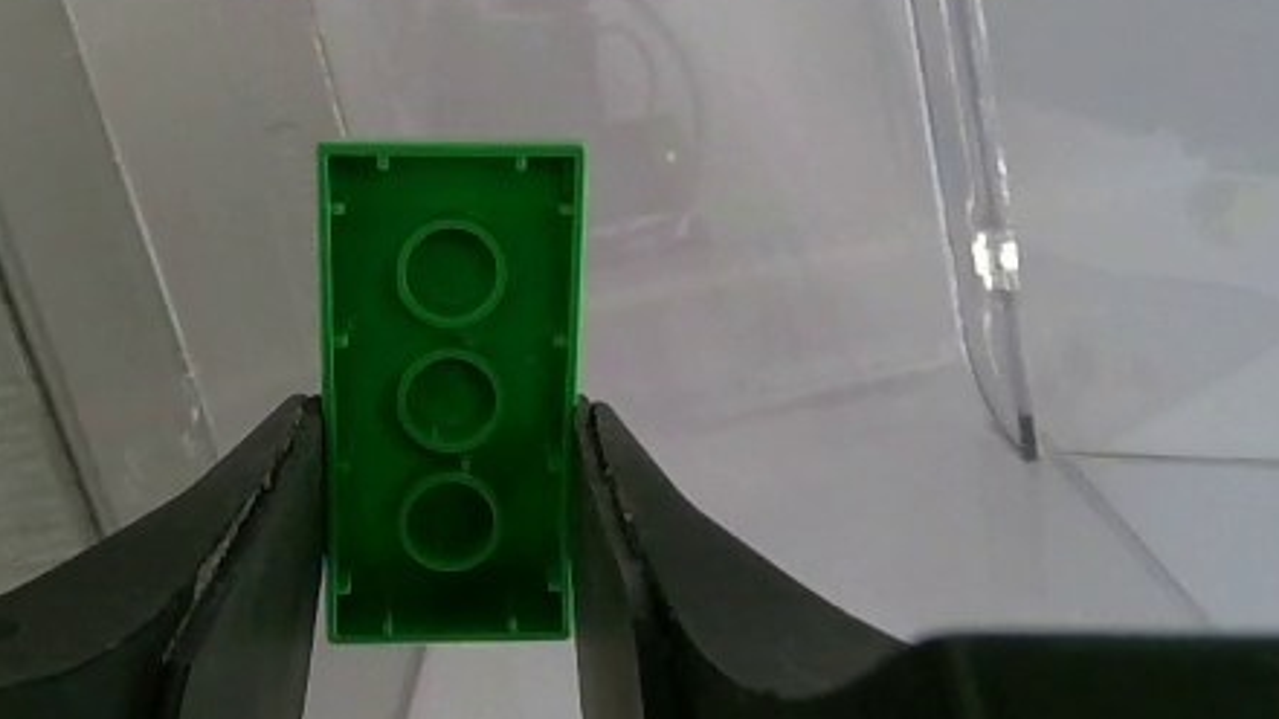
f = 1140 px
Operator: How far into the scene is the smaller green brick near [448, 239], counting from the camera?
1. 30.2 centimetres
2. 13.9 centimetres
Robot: 2.
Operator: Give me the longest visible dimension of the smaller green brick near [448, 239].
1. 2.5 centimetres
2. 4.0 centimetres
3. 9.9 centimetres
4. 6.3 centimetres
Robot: 4.
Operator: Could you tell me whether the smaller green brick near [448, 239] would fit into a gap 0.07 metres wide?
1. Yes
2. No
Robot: 1.
